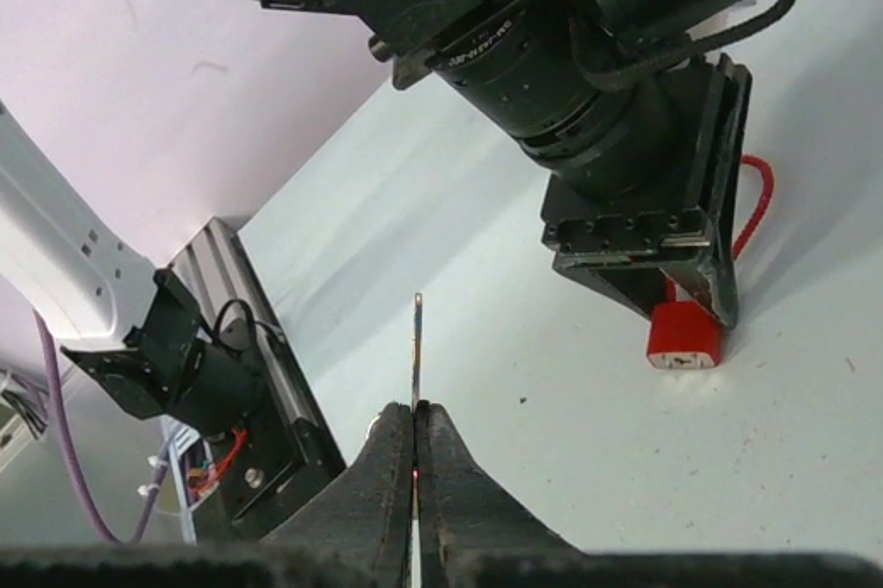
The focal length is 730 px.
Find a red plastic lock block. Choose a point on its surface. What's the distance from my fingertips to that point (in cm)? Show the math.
Where the fingertips would meet: at (417, 415), depth: about 14.9 cm
Red plastic lock block: at (685, 332), depth: about 36.0 cm
Forward = object depth - fingertip depth = 36.0 - 14.9 = 21.1 cm
Right of the fingertips: about 13.2 cm
Down from the fingertips: about -1.6 cm
Total distance = sqrt(forward^2 + right^2 + down^2) = sqrt(21.1^2 + 13.2^2 + (-1.6)^2) = 24.9 cm
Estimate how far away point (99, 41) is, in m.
0.684
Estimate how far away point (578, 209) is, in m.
0.325
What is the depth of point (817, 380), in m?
0.331
